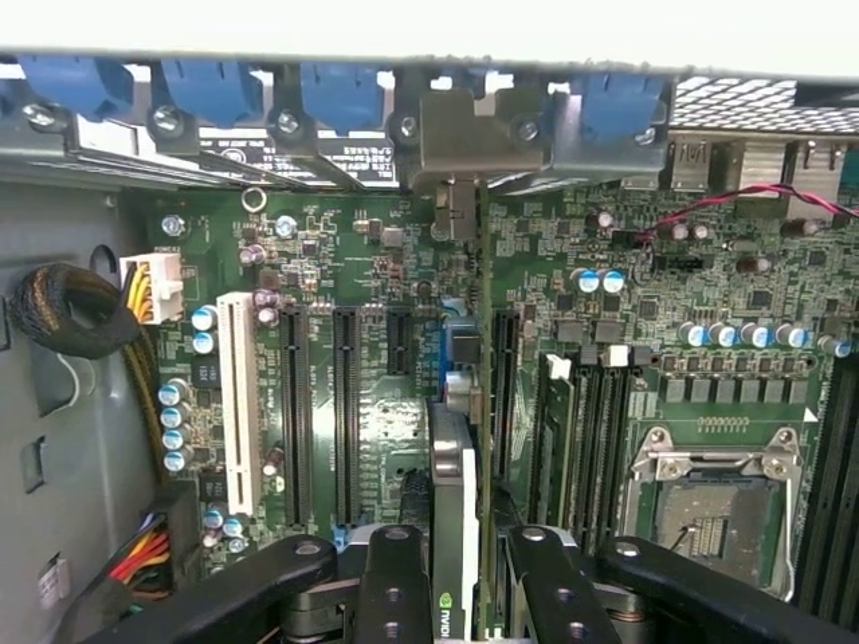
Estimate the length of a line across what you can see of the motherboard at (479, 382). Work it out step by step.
True size ≈ 27.3 cm
Edges: (160, 368), (827, 398)
Apparent size = √((827 - 160)² + (398 - 368)²) = 668 px
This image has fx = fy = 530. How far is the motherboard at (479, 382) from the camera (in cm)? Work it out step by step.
Depth = focal length × true size / apparent size = 530 × 27.3 / 668 = 21.7 cm
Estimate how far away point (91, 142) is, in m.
0.093
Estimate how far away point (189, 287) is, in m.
0.200
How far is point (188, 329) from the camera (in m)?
0.203
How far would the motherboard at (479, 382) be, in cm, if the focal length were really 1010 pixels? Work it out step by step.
Depth = focal length × true size / apparent size = 1010 × 27.3 / 668 = 41.3 cm
